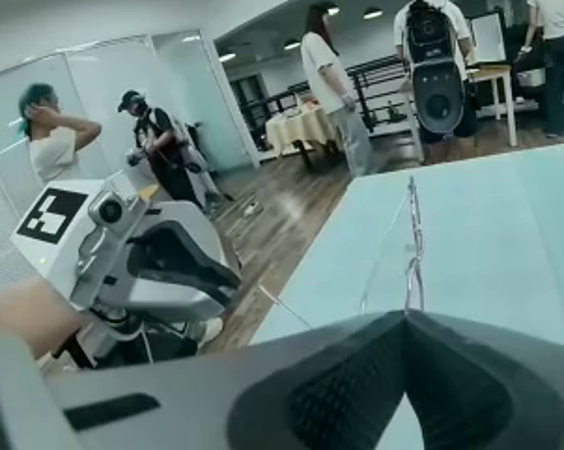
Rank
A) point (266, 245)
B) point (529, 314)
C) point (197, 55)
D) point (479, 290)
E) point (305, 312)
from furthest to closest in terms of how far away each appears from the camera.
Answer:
1. point (197, 55)
2. point (266, 245)
3. point (305, 312)
4. point (479, 290)
5. point (529, 314)

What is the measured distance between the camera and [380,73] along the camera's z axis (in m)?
3.534

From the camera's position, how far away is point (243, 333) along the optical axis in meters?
1.774

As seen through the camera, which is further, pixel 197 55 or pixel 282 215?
pixel 197 55

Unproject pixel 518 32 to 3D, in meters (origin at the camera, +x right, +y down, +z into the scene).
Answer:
(2.124, -1.886, 1.649)

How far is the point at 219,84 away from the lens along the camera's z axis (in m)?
4.510

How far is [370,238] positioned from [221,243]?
1.403ft

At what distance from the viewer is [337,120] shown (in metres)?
2.330

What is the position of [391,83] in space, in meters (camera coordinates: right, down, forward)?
(1.440, -2.042, 3.506)

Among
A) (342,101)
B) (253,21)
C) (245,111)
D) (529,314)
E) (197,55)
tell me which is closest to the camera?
(529,314)

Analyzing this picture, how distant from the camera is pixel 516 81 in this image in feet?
6.178

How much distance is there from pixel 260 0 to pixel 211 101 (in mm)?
1809

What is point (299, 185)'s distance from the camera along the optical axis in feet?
11.124

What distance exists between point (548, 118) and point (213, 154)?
5.102 meters

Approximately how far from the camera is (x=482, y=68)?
166.1 cm

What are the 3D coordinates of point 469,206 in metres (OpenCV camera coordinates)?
(0.373, -0.029, 0.485)

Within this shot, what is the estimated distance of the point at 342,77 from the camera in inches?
82.46

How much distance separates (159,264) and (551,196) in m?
0.614

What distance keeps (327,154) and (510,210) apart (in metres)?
3.545

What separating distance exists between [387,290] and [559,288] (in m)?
0.261

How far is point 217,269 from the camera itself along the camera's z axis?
0.188 metres

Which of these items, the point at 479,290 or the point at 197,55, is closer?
the point at 479,290

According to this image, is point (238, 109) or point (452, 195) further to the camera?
point (238, 109)
